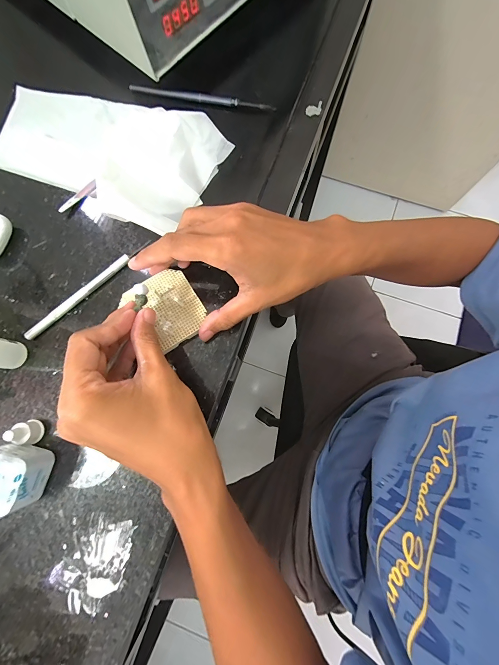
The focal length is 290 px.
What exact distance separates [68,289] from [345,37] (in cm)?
42.5

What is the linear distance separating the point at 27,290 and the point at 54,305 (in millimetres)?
32

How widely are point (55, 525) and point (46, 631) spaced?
7.4 cm

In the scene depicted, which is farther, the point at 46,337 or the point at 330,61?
the point at 330,61

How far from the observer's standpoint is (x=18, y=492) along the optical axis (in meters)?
0.212

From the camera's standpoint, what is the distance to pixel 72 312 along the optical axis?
27.5 centimetres

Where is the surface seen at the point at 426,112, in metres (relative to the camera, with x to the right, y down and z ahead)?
(0.543, -0.674, 0.897)

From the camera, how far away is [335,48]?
0.345 metres

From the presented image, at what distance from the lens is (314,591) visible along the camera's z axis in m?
0.405

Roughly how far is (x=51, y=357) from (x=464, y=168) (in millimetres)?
1272

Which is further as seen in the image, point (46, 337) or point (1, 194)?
point (1, 194)

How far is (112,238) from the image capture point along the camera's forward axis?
0.288m

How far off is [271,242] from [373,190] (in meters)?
1.119

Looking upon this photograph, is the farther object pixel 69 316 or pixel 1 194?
pixel 1 194

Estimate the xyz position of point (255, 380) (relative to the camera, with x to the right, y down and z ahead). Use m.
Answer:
(0.020, 0.162, 0.992)

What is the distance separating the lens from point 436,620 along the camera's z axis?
0.609 feet

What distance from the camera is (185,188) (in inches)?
11.91

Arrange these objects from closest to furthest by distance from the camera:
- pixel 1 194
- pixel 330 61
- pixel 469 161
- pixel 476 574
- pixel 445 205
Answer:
pixel 476 574 → pixel 1 194 → pixel 330 61 → pixel 469 161 → pixel 445 205

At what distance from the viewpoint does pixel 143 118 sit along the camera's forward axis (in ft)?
1.073

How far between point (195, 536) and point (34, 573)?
148 mm

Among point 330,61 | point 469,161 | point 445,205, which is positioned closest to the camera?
point 330,61

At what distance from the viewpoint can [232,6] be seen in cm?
32.7

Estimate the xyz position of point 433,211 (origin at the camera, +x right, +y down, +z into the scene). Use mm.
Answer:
(696, -461, 1109)
